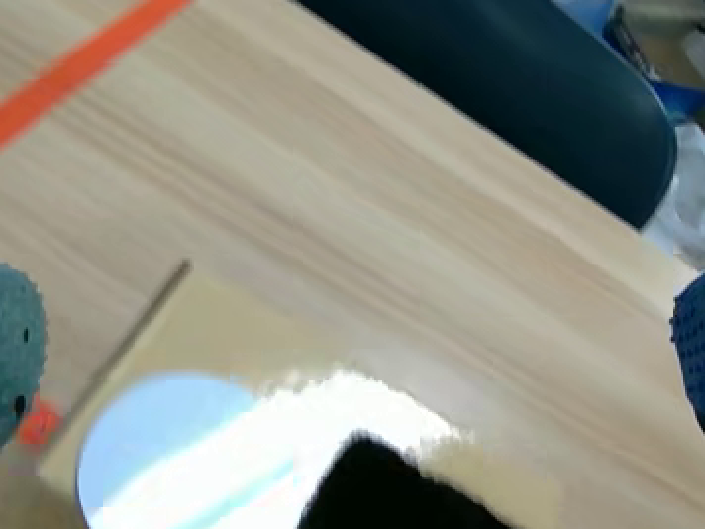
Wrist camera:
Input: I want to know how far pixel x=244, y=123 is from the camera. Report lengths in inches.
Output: 19.9 inches
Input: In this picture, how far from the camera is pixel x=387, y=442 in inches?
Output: 11.0 inches
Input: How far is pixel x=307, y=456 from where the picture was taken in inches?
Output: 10.4 inches
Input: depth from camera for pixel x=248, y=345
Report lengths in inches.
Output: 11.0 inches
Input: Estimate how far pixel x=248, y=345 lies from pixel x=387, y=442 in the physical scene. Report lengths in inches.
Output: 2.4 inches
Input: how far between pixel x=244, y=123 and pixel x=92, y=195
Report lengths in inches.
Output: 4.7 inches
